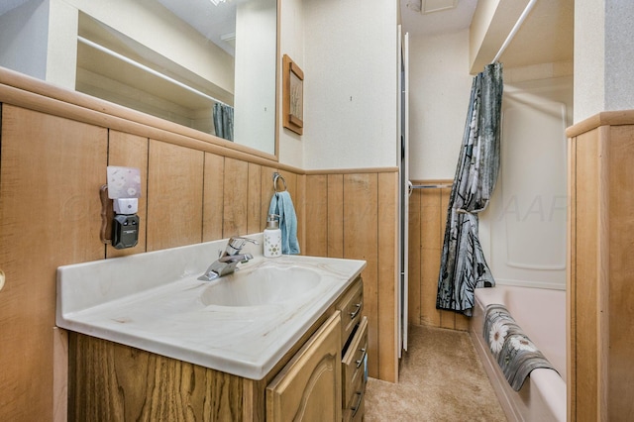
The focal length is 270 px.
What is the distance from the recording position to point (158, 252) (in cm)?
73

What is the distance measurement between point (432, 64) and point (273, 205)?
190 centimetres

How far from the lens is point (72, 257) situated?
0.56 meters

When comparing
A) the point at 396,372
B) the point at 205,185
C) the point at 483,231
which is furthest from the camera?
the point at 483,231

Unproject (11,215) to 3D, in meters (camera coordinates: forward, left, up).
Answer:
(0.48, 0.55, -0.01)

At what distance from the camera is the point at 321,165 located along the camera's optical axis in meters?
1.62

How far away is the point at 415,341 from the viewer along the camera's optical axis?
194 centimetres

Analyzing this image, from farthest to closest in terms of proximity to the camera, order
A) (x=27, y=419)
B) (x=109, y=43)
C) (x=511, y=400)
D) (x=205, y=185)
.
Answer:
(x=511, y=400) > (x=205, y=185) > (x=109, y=43) > (x=27, y=419)

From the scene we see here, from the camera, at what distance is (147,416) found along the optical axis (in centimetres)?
46

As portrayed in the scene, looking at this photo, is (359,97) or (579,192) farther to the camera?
(359,97)

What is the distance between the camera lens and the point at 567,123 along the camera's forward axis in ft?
6.21

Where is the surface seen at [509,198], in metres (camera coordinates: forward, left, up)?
(2.03, -1.47, 0.09)

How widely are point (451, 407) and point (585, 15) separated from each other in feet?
5.27

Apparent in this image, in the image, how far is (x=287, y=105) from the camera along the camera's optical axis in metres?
1.44

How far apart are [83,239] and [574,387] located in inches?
53.4

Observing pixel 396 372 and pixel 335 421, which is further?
pixel 396 372

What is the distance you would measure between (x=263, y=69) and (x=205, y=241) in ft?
2.89

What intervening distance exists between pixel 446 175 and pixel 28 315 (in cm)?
235

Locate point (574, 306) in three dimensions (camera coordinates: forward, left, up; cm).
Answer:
(78, -76, -28)

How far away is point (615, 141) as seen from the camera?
666 mm

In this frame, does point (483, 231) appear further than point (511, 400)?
Yes

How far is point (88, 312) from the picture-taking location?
0.55 m

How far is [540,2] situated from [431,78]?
84cm
